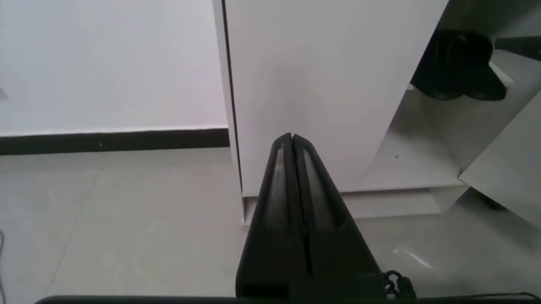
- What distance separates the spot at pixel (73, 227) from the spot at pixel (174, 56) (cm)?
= 49.6
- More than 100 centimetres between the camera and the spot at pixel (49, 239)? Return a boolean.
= False
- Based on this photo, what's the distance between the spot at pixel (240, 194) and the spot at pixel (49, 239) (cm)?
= 50.2
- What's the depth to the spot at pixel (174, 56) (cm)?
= 63.4
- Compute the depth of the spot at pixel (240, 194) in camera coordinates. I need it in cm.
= 57.2
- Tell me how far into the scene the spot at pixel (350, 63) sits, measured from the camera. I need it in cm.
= 36.8
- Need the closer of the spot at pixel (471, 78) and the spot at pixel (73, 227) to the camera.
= spot at pixel (471, 78)
